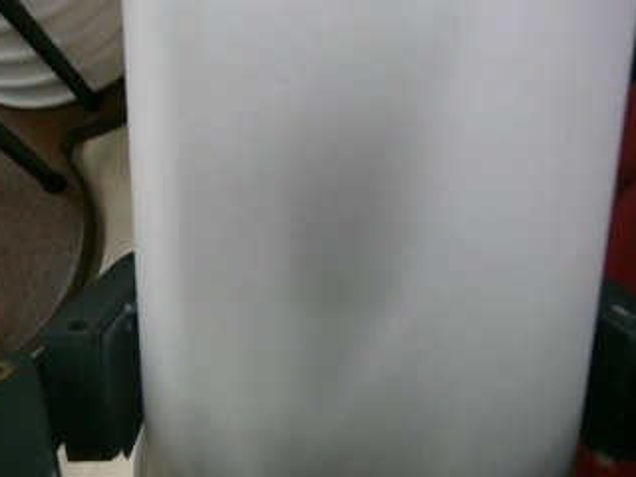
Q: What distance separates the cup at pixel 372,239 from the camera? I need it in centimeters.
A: 5.2 cm
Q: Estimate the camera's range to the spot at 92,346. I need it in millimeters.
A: 62 mm
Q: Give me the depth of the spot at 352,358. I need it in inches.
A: 2.2 in
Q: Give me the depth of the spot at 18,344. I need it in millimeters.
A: 145 mm
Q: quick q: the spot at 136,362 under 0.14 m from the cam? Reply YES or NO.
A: YES
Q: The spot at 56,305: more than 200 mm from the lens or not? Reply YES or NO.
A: NO
